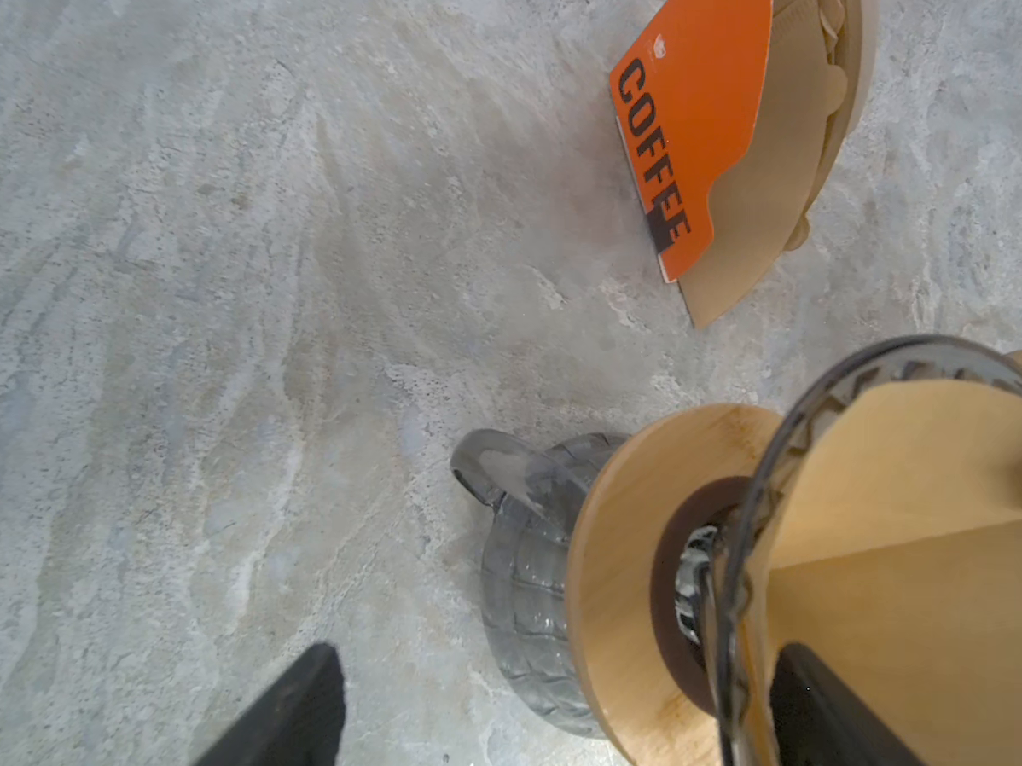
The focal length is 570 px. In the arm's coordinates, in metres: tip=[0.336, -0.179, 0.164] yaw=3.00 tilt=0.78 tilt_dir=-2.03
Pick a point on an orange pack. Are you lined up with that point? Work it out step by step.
Orange pack: at (740, 80)
Where the gripper would land if it went straight down: (447, 578)
Offset right in the image ≈ 0.098 m
Offset up in the image ≈ 0.180 m
Image right, in the arm's axes = (cos(yaw), sin(yaw)) = (cos(3.00), sin(3.00)) = (-0.990, 0.141)
Image up, in the arm's axes = (-sin(yaw), cos(yaw)) = (-0.141, -0.990)
Move = offset right * image right + offset up * image up = 0.098 * (-0.990, 0.141) + 0.180 * (-0.141, -0.990) = (-0.122, -0.164) m
Target = tip + move = (0.336, -0.179) + (-0.122, -0.164) = (0.214, -0.343) m
Length of the move = sqrt((-0.122)^2 + (-0.164)^2) = 0.204 m
Lined up (within 0.02 m)? 0.204 >= 0.02, so no
